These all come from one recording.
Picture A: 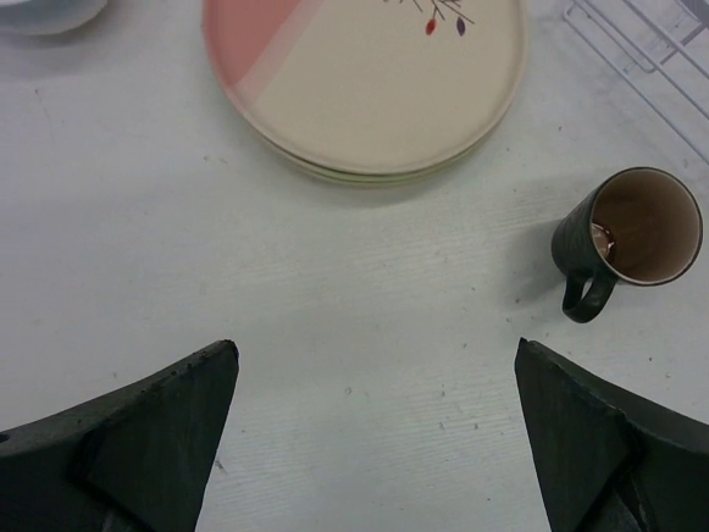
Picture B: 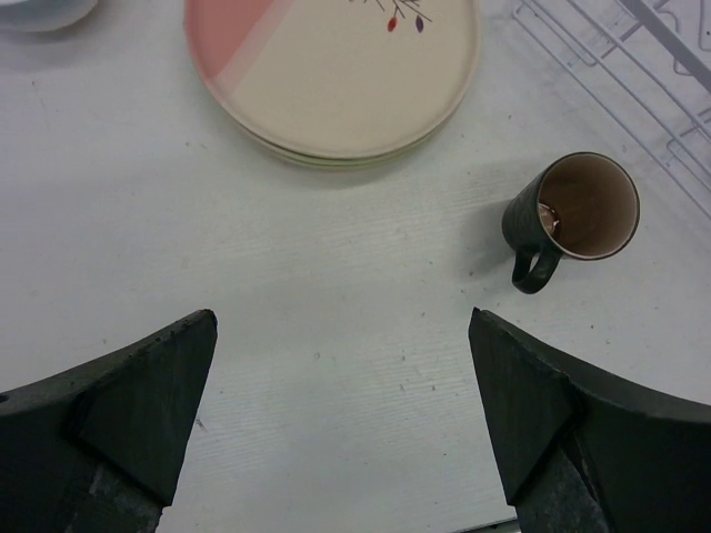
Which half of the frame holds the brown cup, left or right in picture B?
right
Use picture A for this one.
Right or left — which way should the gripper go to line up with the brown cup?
right
